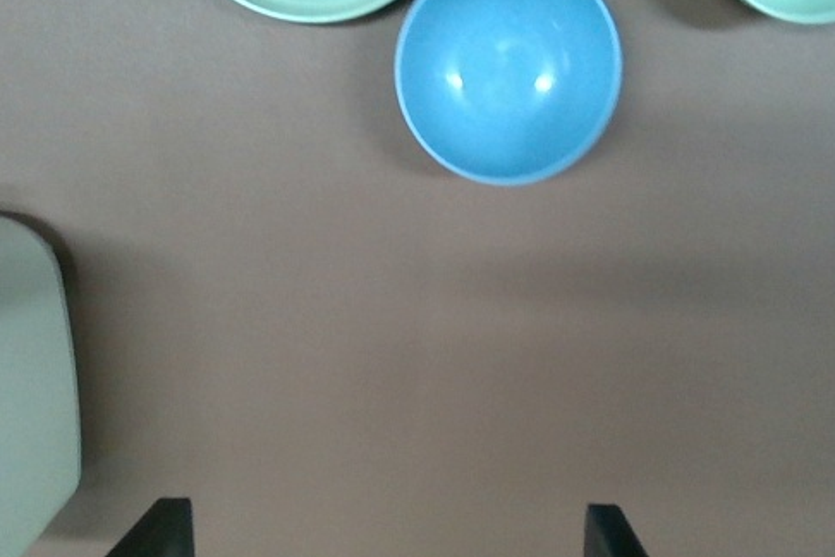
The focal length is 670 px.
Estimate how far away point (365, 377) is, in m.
0.525
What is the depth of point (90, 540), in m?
0.579
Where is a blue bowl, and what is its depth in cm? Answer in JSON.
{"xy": [507, 48], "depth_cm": 44.1}
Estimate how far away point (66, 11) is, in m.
0.441
